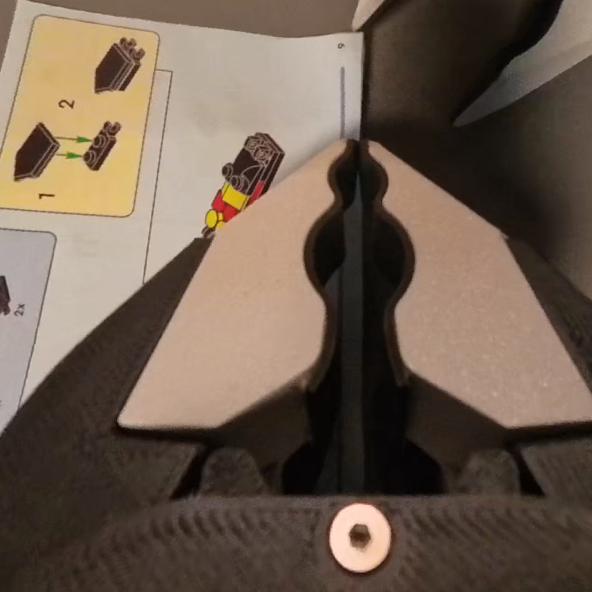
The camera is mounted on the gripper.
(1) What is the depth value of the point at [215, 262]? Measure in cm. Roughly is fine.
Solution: 9
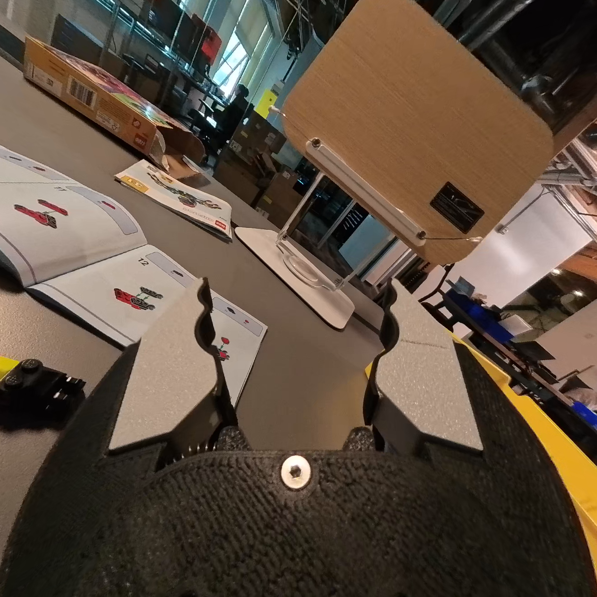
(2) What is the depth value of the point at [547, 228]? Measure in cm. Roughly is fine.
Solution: 432
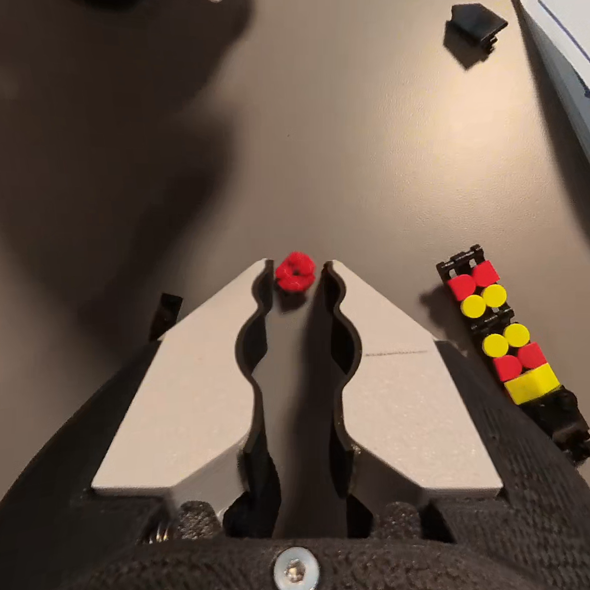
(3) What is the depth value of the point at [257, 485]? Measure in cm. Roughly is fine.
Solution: 14
